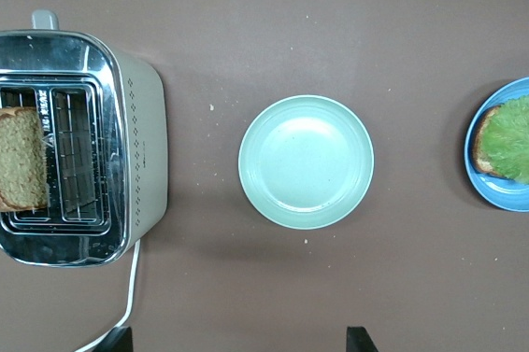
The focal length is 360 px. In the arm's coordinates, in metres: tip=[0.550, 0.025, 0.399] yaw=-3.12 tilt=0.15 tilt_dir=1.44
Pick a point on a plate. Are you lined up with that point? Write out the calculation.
Plate: pixel (305, 160)
Spot straight below the gripper: (262, 177)
Offset right in the picture ≈ 0.065 m
Offset up in the picture ≈ 0.026 m
Picture right, in the arm's axes = (cos(yaw), sin(yaw)) = (cos(-3.12), sin(-3.12)) = (-1.000, -0.022)
Picture up, in the arm's axes = (-sin(yaw), cos(yaw)) = (0.022, -1.000)
Move = offset right × picture right + offset up × picture up = 0.065 × (-1.000, -0.022) + 0.026 × (0.022, -1.000) = (-0.064, -0.027) m
New position = tip + move = (0.550, 0.025) + (-0.064, -0.027) = (0.486, -0.002) m
Distance to move = √((-0.064)² + (-0.027)²) = 0.069 m
Lined up (within 0.02 m)? 0.069 ≥ 0.02, so no
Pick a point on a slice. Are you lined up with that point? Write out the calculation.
Slice: pixel (6, 136)
Spot straight below the gripper: (262, 177)
Offset right in the picture ≈ -0.243 m
Offset up in the picture ≈ 0.080 m
Picture right, in the arm's axes = (cos(yaw), sin(yaw)) = (cos(-3.12), sin(-3.12)) = (-1.000, -0.022)
Picture up, in the arm's axes = (-sin(yaw), cos(yaw)) = (0.022, -1.000)
Move = offset right × picture right + offset up × picture up = -0.243 × (-1.000, -0.022) + 0.080 × (0.022, -1.000) = (0.245, -0.075) m
New position = tip + move = (0.550, 0.025) + (0.245, -0.075) = (0.795, -0.050) m
Distance to move = √(0.245² + (-0.075)²) = 0.256 m
Lined up (within 0.02 m)? 0.256 ≥ 0.02, so no
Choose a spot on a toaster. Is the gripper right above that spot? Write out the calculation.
Toaster: pixel (97, 99)
Spot straight below the gripper: (262, 177)
Offset right in the picture ≈ -0.160 m
Offset up in the picture ≈ 0.113 m
Picture right, in the arm's axes = (cos(yaw), sin(yaw)) = (cos(-3.12), sin(-3.12)) = (-1.000, -0.022)
Picture up, in the arm's axes = (-sin(yaw), cos(yaw)) = (0.022, -1.000)
Move = offset right × picture right + offset up × picture up = -0.160 × (-1.000, -0.022) + 0.113 × (0.022, -1.000) = (0.162, -0.109) m
New position = tip + move = (0.550, 0.025) + (0.162, -0.109) = (0.712, -0.084) m
Distance to move = √(0.162² + (-0.109)²) = 0.195 m
Lined up (within 0.02 m)? 0.195 ≥ 0.02, so no
